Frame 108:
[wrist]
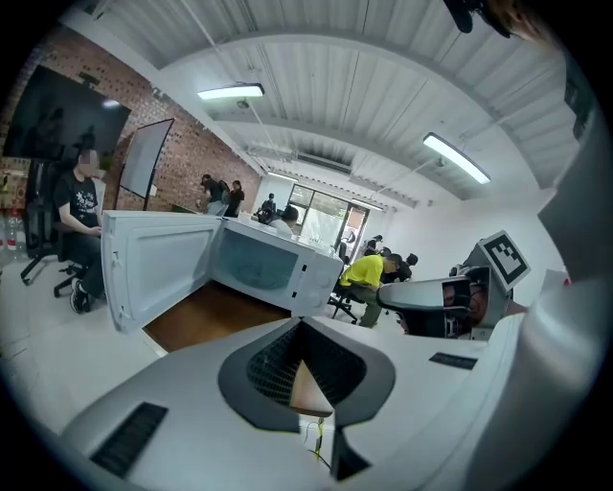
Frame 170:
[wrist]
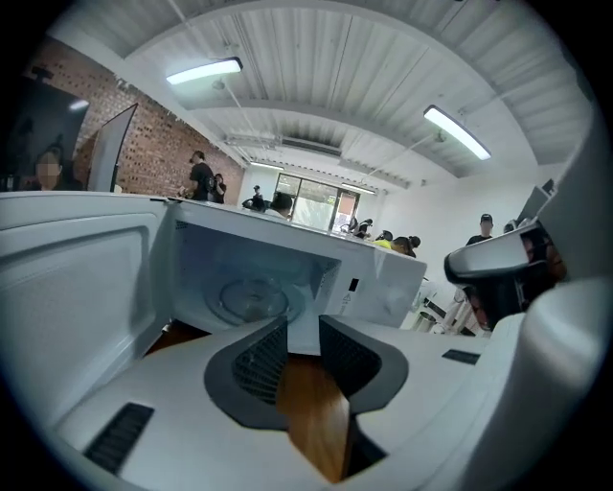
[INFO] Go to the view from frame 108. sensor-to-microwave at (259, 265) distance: 0.5m.
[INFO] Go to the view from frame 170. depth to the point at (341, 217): 4.9m.
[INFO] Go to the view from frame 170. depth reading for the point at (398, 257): 0.2m.
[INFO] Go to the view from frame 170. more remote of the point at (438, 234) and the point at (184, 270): The point at (438, 234).
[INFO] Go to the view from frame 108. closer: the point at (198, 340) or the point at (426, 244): The point at (198, 340).
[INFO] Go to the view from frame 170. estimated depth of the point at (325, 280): 0.3m.
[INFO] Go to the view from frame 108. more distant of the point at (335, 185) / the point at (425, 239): The point at (335, 185).
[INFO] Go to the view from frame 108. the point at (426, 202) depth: 3.5m.
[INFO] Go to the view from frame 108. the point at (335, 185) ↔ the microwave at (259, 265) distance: 4.9m.
